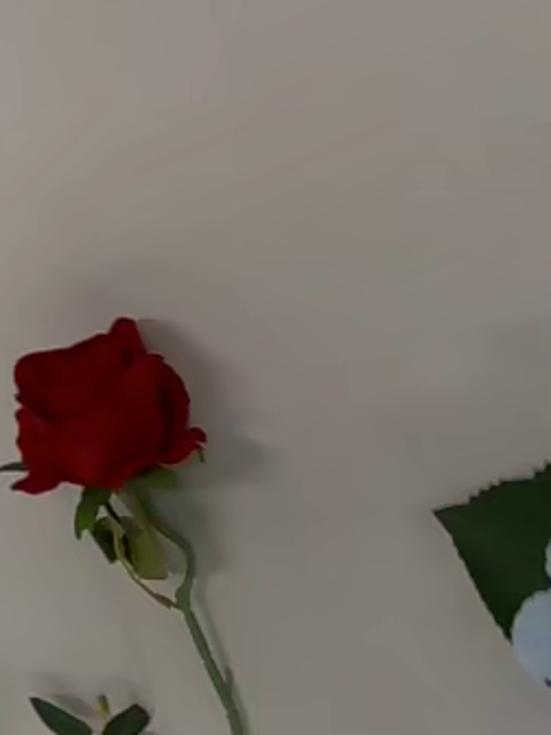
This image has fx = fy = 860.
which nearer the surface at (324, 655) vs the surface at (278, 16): surface at (278, 16)
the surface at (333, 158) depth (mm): 329
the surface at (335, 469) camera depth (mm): 377
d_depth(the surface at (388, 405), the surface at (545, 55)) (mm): 68
